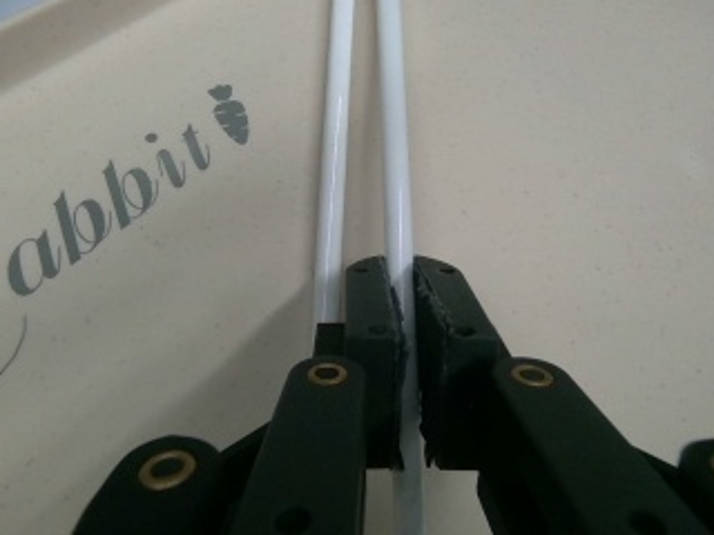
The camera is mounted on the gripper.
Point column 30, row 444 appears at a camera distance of 9.9 centimetres.
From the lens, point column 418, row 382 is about 8.7 centimetres away.
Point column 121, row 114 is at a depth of 13.0 centimetres.
